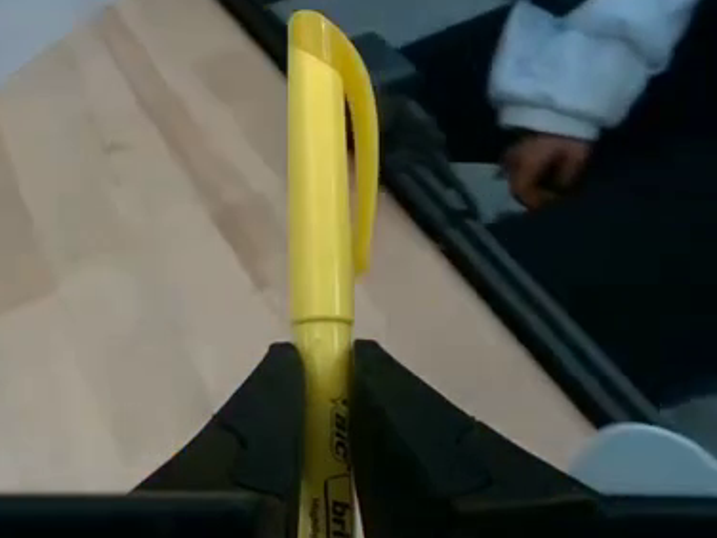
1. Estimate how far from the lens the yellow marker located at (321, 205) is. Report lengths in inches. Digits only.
4.3
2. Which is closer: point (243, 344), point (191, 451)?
point (191, 451)
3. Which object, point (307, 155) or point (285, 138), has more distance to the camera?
point (285, 138)
